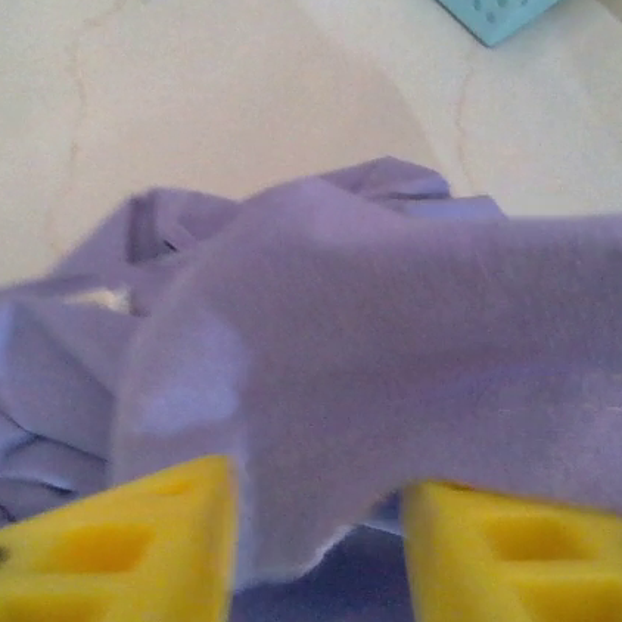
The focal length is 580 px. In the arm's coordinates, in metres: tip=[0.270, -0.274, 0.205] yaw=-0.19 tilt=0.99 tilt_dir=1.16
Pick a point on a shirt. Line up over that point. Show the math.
Shirt: at (457, 314)
Going straight down, the gripper lands at: (184, 547)
Offset right in the image ≈ 0.012 m
Offset up in the image ≈ 0.020 m
Image right, in the arm's axes = (cos(yaw), sin(yaw)) = (cos(-0.19), sin(-0.19)) = (0.982, -0.189)
Image up, in the arm's axes = (-sin(yaw), cos(yaw)) = (0.189, 0.982)
Move = offset right × image right + offset up × image up = 0.012 × (0.982, -0.189) + 0.020 × (0.189, 0.982) = (0.016, 0.017) m
Target = tip + move = (0.270, -0.274) + (0.016, 0.017) = (0.286, -0.257) m
Distance to move = √(0.016² + 0.017²) = 0.023 m
Lined up before moving (within 0.02 m)? 0.023 ≥ 0.02, so no
